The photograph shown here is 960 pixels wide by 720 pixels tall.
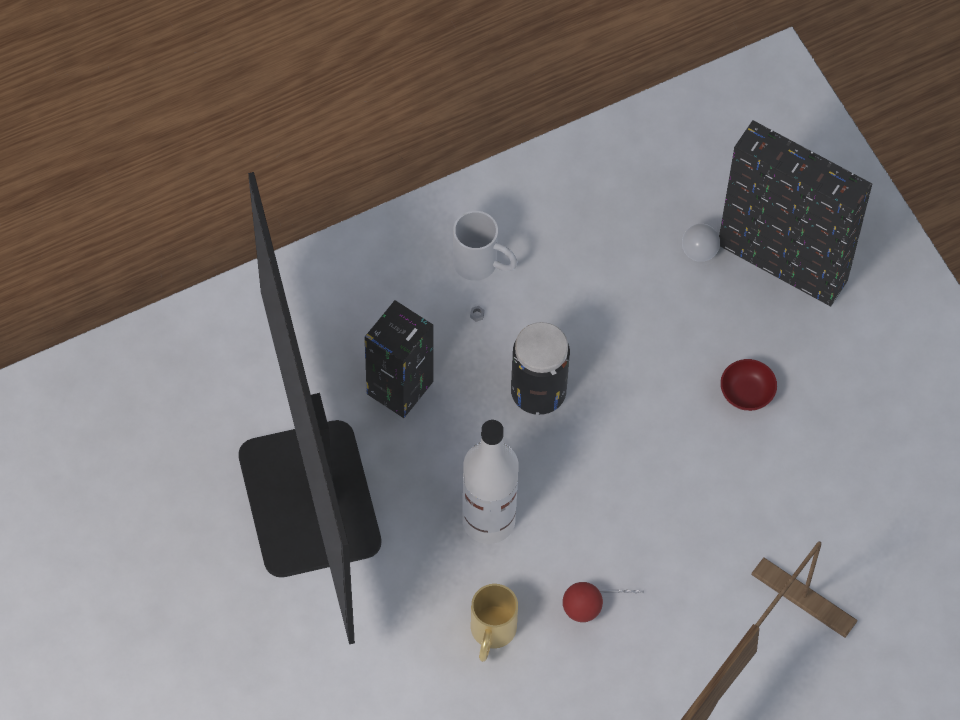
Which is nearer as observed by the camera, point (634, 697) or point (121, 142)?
point (634, 697)

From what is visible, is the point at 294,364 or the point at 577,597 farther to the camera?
the point at 577,597

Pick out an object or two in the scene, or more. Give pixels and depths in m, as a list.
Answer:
- mug (493, 617): 4.401 m
- bottle (490, 487): 4.285 m

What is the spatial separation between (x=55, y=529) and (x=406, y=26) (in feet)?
4.763

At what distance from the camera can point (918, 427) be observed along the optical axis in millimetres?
4546

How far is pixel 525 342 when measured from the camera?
174.44 inches

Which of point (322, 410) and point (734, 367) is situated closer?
point (322, 410)

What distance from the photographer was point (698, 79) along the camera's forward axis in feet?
15.762

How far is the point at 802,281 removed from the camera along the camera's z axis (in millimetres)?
4618

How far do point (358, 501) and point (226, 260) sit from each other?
0.974 metres

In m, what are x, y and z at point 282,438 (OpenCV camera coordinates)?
(-0.285, 0.113, 4.513)

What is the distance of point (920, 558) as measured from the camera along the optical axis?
445.4 cm

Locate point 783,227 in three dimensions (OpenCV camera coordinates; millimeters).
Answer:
(438, -191, 4521)

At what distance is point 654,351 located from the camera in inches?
180.91

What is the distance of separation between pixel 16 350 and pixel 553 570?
1.240 m

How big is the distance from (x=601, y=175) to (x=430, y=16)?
3.066 ft

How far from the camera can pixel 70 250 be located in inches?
210.14

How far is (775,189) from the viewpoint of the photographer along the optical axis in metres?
4.446
